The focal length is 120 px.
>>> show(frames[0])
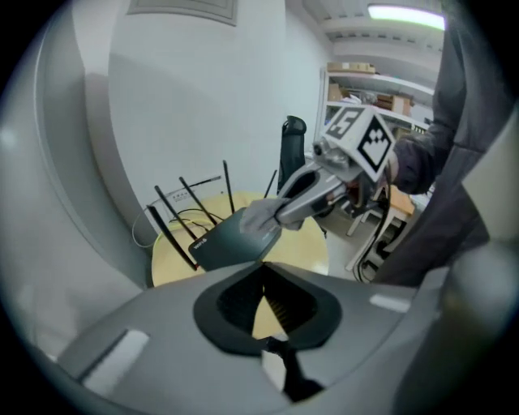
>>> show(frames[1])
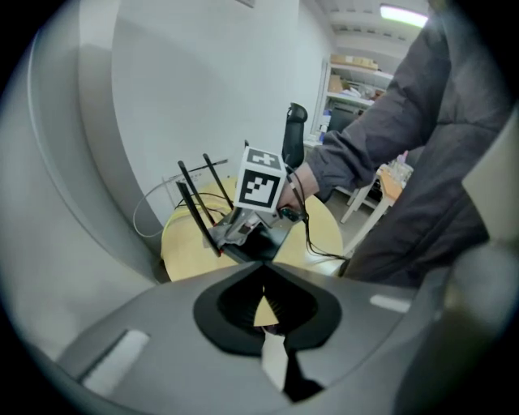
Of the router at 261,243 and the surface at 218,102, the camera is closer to the router at 261,243.
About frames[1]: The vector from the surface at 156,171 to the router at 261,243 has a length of 0.454 meters.
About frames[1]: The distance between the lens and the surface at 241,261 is 0.255 meters.
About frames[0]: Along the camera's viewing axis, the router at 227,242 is 0.321 meters out.
